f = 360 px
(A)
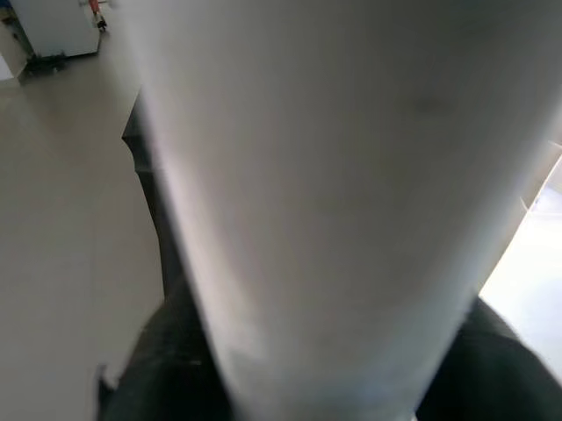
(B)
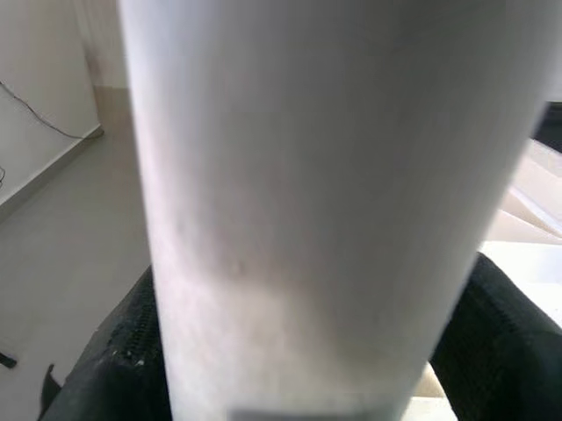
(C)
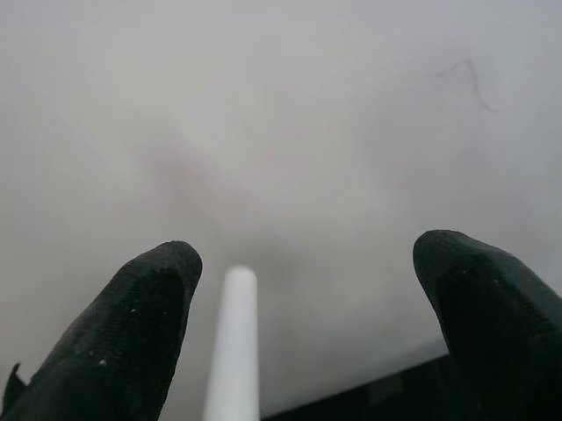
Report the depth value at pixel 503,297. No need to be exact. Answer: 65 mm
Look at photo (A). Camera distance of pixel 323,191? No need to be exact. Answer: 52 mm
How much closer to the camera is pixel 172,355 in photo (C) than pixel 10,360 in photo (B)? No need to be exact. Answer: 779 mm
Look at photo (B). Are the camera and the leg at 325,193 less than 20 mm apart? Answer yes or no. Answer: no
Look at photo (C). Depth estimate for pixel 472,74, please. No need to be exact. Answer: 413 mm
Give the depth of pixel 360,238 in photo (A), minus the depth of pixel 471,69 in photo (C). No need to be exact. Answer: -357 mm
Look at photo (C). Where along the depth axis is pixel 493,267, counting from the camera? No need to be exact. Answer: 71 mm
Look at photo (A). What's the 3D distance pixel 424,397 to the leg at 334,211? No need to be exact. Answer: 42 mm
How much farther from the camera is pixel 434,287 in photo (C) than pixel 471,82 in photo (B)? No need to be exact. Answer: 38 mm
